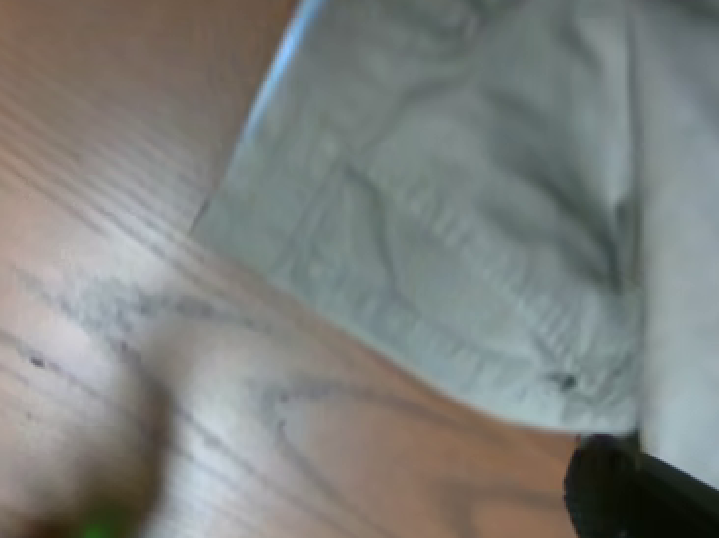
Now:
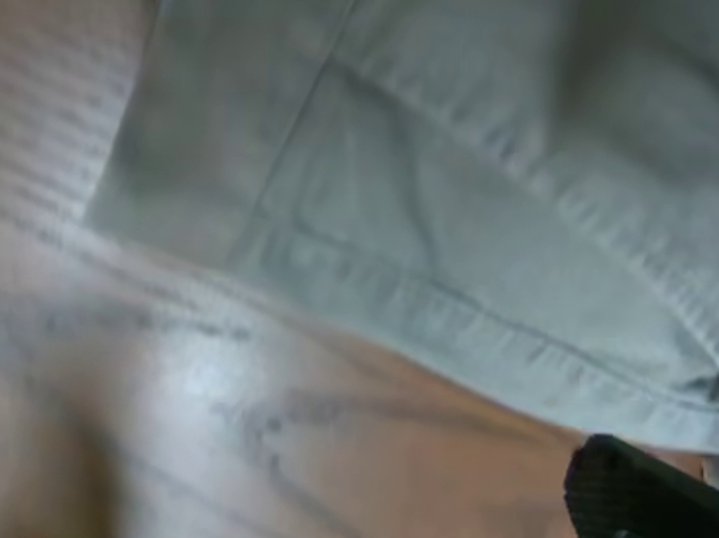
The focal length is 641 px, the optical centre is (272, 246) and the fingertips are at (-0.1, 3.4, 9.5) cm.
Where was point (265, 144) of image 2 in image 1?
[299, 202]
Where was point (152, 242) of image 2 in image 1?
[225, 255]
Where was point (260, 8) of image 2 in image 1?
[303, 128]
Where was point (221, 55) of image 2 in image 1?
[281, 150]
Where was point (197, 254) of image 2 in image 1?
[250, 266]
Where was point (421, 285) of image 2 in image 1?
[385, 298]
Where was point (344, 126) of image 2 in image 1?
[344, 196]
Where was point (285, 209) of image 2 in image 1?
[307, 242]
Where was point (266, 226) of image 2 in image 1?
[295, 252]
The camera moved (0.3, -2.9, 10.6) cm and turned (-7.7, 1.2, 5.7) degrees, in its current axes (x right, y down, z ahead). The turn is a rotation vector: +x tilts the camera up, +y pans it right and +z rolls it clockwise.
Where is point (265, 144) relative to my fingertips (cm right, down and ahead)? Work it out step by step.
Same point in image 1: (299, 202)
Lens distortion: small
Without the rotation = (299, 202) rotated by (7.7, -1.2, -5.7) degrees = (277, 112)
Shift in y = 112 - 144 = -32 px
Pixels from centre = 112 - 246 = -134 px
Depth = (focal length × move down - pixels from centre × move ahead) / shift = (641 × (-2.9) - (-134) × 10.6) / (-32) = (-1858.9 - (-1420.4)) / (-32) = -438.5 / (-32) = 13.7 cm
Right of the camera = (x - centre x) × depth / focal length = (265 - 272) × 13.7 / 641 = -0.1 cm
Down from the camera = (y - centre y) × depth / focal length = (144 - 246) × 13.7 / 641 = -2.2 cm
From the fingertips = (right, down, depth) - fingertips = (-0.1, -2.2, 13.7) - (-0.1, 3.4, 9.5) = (0.0, -5.6, 4.2) cm
Would closing now pinch that exact spot? no
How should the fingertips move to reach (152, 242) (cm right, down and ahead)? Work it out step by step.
Same point in image 1: (225, 255)
Lens distortion: small
Without the rotation = (225, 255) rotated by (7.7, -1.2, -5.7) degrees = (208, 174)
Shift in y = 174 - 242 = -68 px
Pixels from centre = 174 - 246 = -72 px
Depth = (focal length × move down - pixels from centre × move ahead) / shift = (641 × (-2.9) - (-72) × 10.6) / (-68) = (-1858.9 - (-763.2)) / (-68) = -1095.7 / (-68) = 16.1 cm
Right of the camera = (x - centre x) × depth / focal length = (152 - 272) × 16.1 / 641 = -3.0 cm
Down from the camera = (y - centre y) × depth / focal length = (242 - 246) × 16.1 / 641 = -0.1 cm
From the fingertips = (right, down, depth) - fingertips = (-3.0, -0.1, 16.1) - (-0.1, 3.4, 9.5) = (-2.9, -3.5, 6.6) cm
Would closing now pinch that exact spot? no
